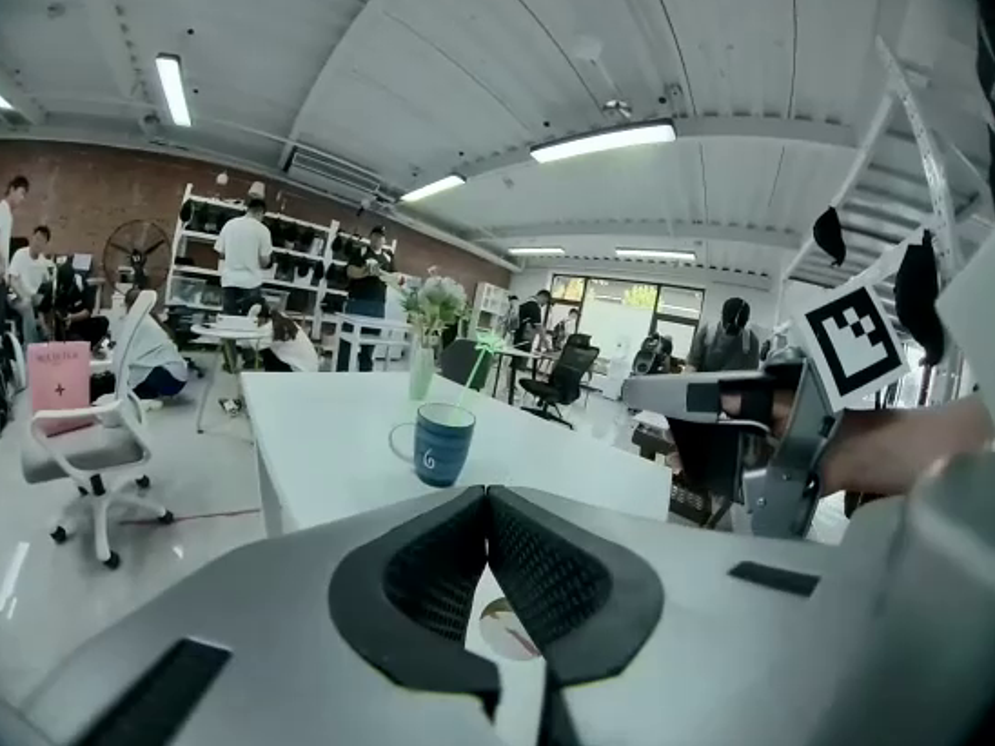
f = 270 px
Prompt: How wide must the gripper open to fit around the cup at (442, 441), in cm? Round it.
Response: 12 cm

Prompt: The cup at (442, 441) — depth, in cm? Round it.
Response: 37 cm

